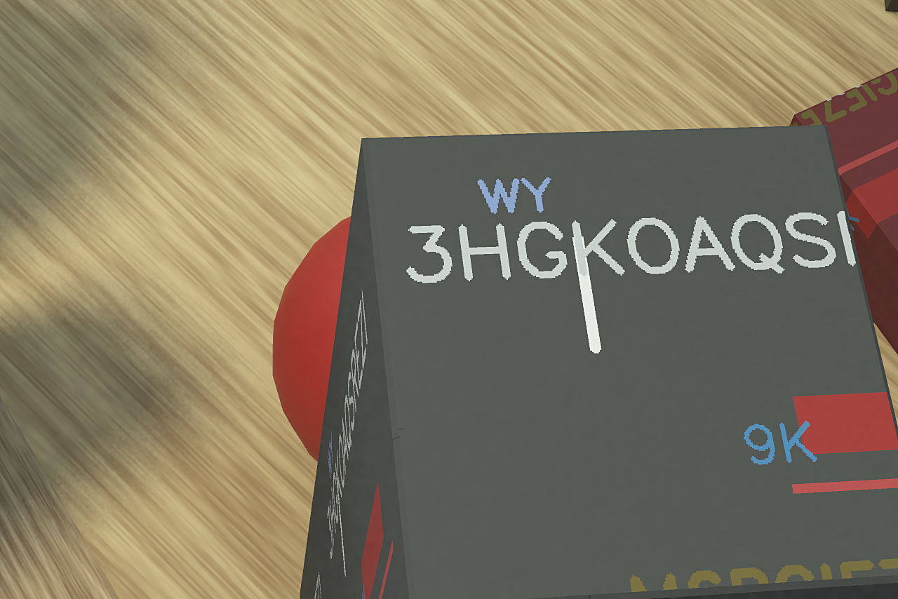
Okay, pixel (739, 520) versus pixel (284, 358): which one's closer to the camera? Pixel (739, 520)
Which object lies further away from the lens, pixel (333, 494) or pixel (607, 397)? Pixel (333, 494)
Which one is closer to the lens, pixel (144, 576) or pixel (376, 501), in this image? Pixel (376, 501)
Less than 21 cm between the lens and pixel (715, 349)? (yes/no) No
distance from pixel (284, 358) to pixel (376, 501)? 15.1 cm
From pixel (333, 494), how far is pixel (739, 520)? 11.1 cm
